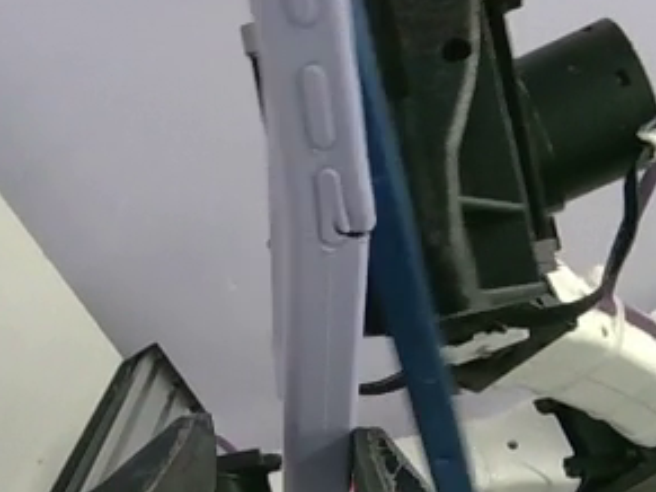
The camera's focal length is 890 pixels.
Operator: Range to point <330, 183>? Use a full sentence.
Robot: Point <330, 183> is at a depth of 13.2 cm.
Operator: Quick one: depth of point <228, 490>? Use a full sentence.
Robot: Relative to the camera, point <228, 490> sits at a depth of 50.8 cm.
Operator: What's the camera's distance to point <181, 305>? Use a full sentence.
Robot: The range from the camera to point <181, 305> is 82.5 cm.
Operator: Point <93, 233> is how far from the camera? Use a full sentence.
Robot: Seen from the camera, point <93, 233> lies at a depth of 79.4 cm.
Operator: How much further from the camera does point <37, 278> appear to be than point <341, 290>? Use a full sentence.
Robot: Relative to point <341, 290>, point <37, 278> is further back by 57.8 cm.
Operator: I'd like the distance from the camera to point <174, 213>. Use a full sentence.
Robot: Point <174, 213> sits 79.2 cm from the camera.
